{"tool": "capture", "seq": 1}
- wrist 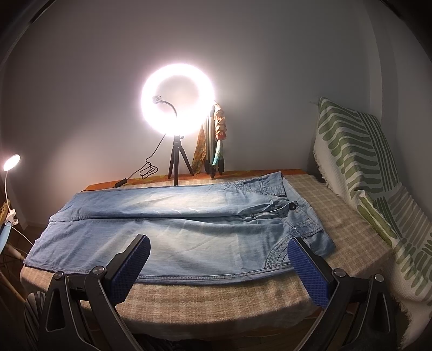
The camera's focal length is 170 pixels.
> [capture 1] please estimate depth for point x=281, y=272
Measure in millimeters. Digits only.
290
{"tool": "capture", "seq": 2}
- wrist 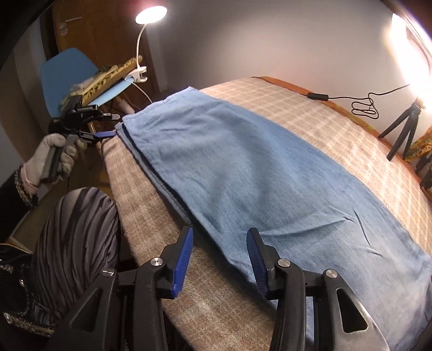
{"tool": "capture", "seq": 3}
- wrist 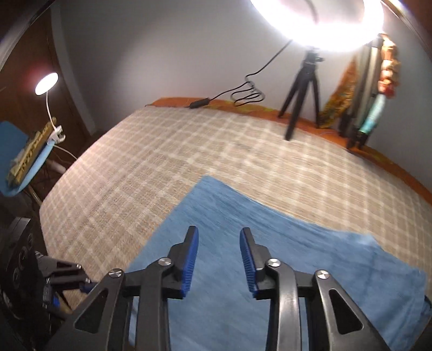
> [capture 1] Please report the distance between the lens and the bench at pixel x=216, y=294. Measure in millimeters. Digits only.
265
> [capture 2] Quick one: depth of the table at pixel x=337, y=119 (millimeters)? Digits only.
334
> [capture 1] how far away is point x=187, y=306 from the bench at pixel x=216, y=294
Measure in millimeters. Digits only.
60
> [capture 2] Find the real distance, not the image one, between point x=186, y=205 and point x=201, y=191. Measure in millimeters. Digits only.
27
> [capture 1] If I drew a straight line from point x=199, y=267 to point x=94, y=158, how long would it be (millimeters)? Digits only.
744
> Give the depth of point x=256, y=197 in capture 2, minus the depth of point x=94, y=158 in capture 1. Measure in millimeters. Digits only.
-473
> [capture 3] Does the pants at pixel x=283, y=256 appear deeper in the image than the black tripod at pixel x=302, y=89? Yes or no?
No.
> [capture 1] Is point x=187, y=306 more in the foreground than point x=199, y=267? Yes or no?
Yes.
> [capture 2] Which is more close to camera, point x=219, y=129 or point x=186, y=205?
point x=186, y=205
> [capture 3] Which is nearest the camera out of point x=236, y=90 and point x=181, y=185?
point x=181, y=185
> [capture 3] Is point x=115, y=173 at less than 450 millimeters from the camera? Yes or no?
Yes.
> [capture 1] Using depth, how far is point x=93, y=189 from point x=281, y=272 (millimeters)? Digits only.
846
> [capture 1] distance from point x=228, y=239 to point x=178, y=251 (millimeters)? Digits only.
123
